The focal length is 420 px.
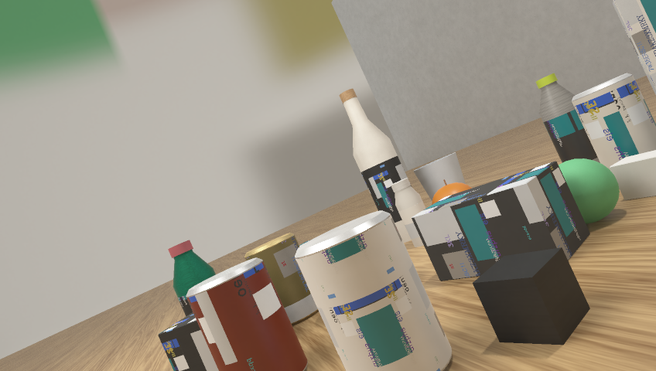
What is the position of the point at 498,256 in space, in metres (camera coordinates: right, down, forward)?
(0.160, 0.067, 0.396)

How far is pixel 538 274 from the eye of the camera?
0.817 ft

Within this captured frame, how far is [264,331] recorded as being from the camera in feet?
1.162

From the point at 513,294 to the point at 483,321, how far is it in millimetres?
71

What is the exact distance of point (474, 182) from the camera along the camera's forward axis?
1187 millimetres

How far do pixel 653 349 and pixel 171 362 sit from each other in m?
0.393

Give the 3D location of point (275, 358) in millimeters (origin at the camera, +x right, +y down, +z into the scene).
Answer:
(-44, 145, 353)

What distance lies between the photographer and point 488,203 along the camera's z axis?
1.268ft

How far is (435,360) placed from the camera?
0.873ft

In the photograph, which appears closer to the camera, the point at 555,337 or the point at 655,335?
the point at 655,335

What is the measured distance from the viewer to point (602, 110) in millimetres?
485

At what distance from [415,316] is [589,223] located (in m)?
0.267

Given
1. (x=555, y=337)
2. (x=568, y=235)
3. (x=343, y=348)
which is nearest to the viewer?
(x=555, y=337)

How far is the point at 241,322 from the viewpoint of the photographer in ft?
1.145

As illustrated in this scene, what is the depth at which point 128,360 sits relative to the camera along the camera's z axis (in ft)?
2.743

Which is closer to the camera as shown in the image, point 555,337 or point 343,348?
point 555,337

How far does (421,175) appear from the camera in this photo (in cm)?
82.4

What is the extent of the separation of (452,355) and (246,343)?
0.541 ft

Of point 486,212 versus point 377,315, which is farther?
point 486,212

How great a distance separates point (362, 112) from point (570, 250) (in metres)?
0.490

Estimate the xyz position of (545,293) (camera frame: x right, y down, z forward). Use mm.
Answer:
(128, 64, 248)

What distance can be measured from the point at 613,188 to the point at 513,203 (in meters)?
0.113

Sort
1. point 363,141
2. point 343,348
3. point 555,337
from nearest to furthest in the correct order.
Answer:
1. point 555,337
2. point 343,348
3. point 363,141
